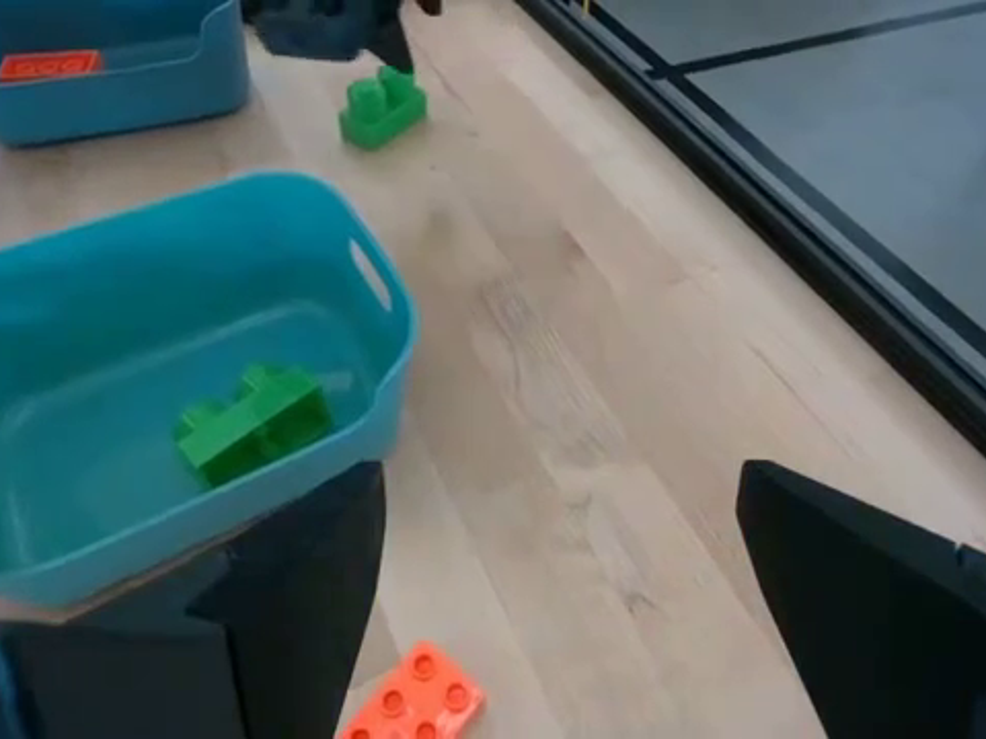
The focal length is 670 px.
Which edge of the image, right or left, is the gripper closer to than the green block located at (387,99) is?
Answer: right
To focus on the small orange studded plastic brick located at (428,698) instead of the green block located at (387,99), should a photographer set the lens nearer or farther?
Answer: nearer
